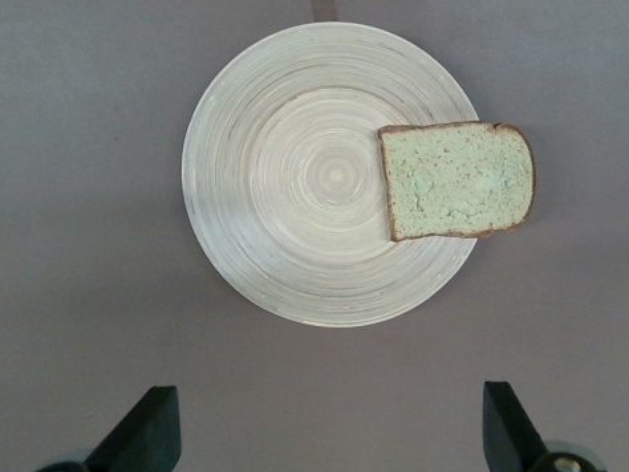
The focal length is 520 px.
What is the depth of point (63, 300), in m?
0.56
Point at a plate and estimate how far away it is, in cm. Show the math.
Pixel: (283, 180)
Edge pixels: (325, 326), (332, 23)
Apparent size = √((332 − 325)² + (326 − 23)²) = 303 px
True size ≈ 30.4 cm
Depth = focal length × true size ÷ apparent size = 520 × 30.4 ÷ 303 = 52.2 cm
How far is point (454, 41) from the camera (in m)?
0.52
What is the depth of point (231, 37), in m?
0.52
